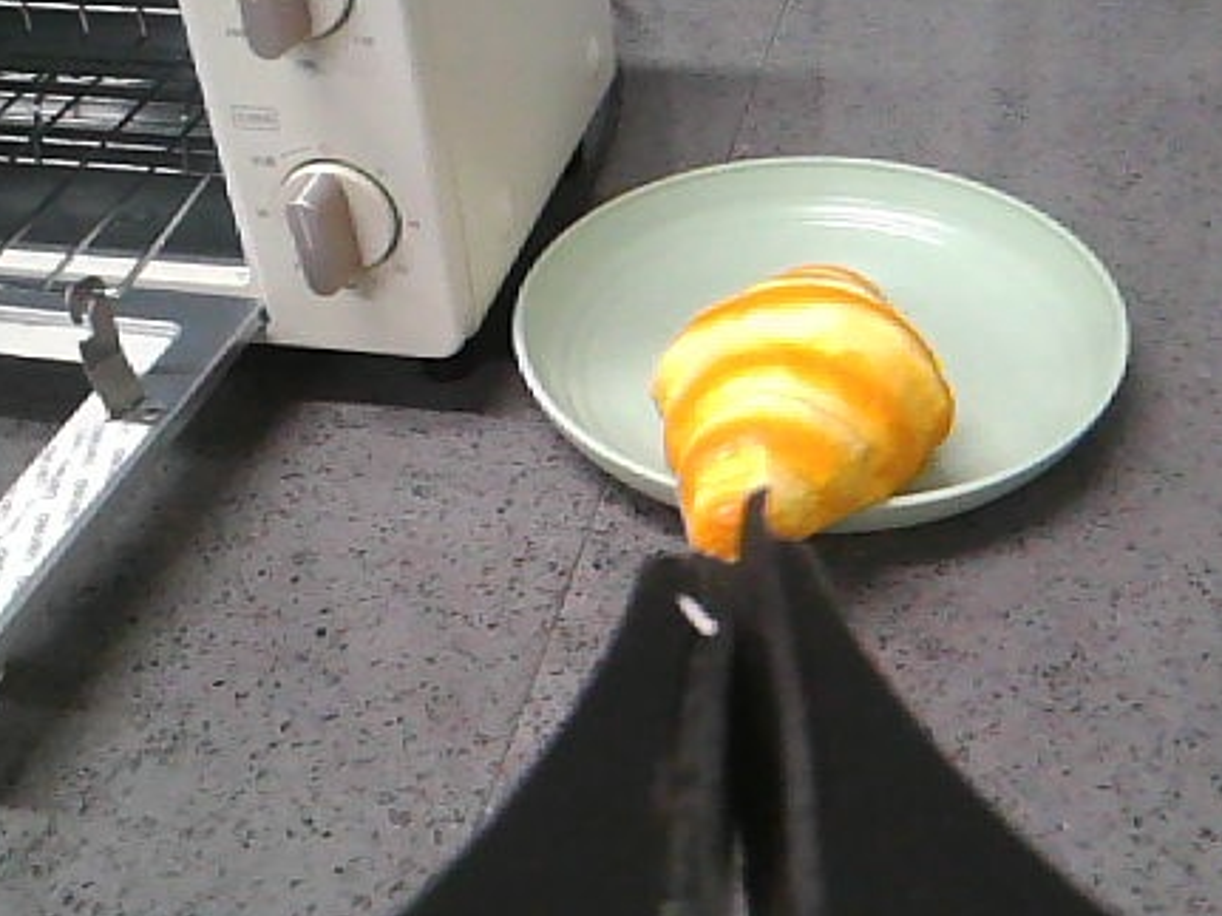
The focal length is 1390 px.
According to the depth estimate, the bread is 36 centimeters from the camera.
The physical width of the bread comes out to 8 centimeters.
